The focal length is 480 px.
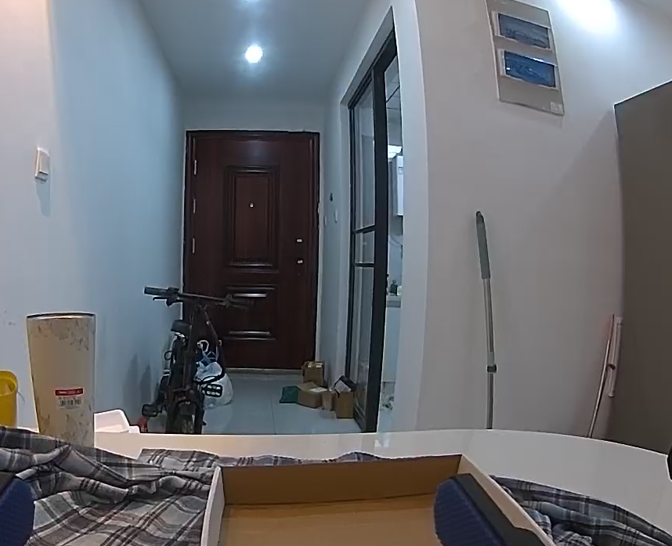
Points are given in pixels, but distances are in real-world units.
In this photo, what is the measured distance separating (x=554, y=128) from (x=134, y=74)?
2.030m

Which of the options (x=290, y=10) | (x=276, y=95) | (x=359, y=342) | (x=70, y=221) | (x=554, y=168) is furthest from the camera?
(x=276, y=95)

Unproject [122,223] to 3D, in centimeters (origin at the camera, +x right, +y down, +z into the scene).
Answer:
(-102.6, -26.2, 218.2)

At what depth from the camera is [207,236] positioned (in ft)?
13.687

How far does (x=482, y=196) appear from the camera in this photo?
1708 millimetres

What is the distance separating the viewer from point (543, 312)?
1.747 meters

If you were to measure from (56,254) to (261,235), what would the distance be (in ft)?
9.501

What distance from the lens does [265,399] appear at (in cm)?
340.2

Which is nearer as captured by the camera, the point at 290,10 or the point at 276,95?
the point at 290,10

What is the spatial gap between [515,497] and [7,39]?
140.8 centimetres

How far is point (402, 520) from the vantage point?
379mm

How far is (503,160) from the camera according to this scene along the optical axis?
1.724 meters

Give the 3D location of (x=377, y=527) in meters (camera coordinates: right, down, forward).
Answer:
(0.043, 0.211, 0.367)

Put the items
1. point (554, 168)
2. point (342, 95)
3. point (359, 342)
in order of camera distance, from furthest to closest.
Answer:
1. point (342, 95)
2. point (359, 342)
3. point (554, 168)

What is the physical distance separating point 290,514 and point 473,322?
141.6 cm

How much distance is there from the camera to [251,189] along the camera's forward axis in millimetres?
4239

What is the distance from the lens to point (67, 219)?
58.03 inches

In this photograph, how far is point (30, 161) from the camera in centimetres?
116.1

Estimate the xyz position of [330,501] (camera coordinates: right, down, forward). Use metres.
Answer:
(0.001, 0.208, 0.408)

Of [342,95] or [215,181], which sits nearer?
[342,95]

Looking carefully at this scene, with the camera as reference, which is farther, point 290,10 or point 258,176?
point 258,176

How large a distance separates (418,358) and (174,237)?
260.4 centimetres

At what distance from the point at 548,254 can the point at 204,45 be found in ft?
8.241
